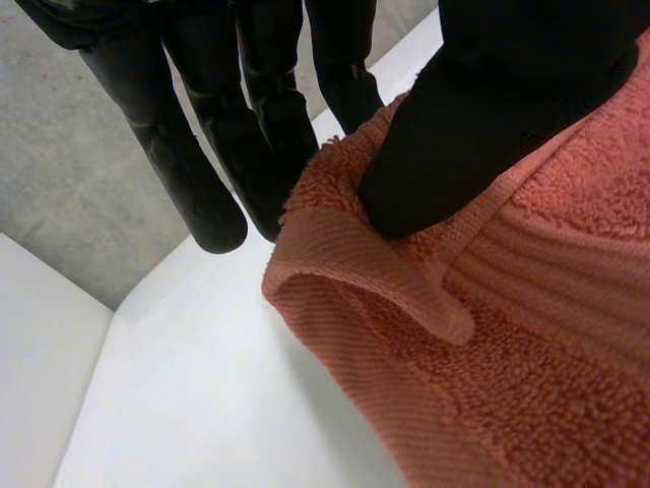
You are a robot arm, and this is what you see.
Operator: Depth to the surface at 261,446, please. Give it in cm. Digits only.
Robot: 22.8
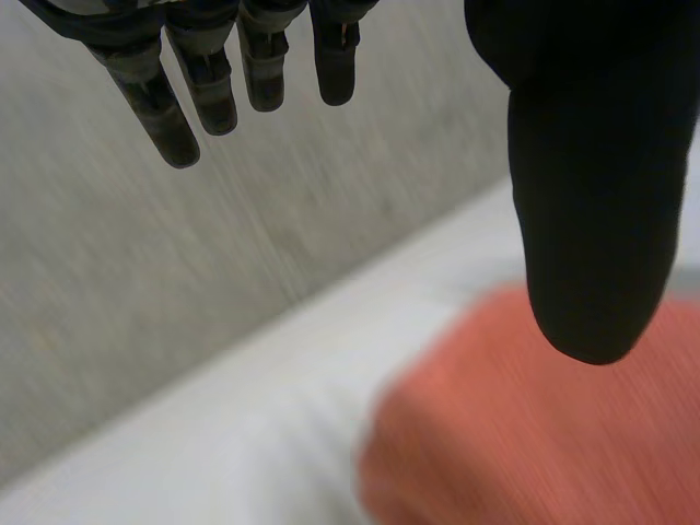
Operator: Depth to the surface at 481,93, please. Give it in cm. Digits only.
Robot: 80.0
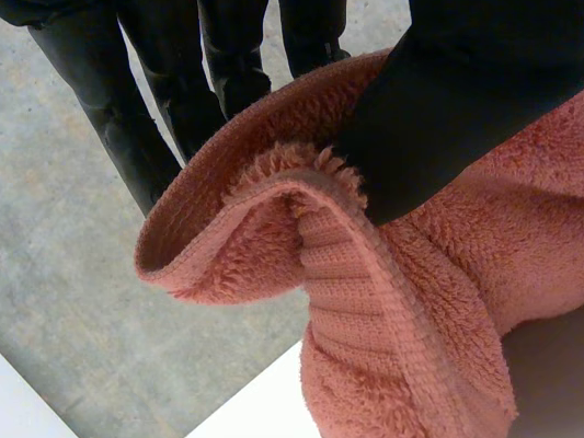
Operator: Depth to the surface at 32,350, please. Give it in cm. Digits only.
Robot: 57.9
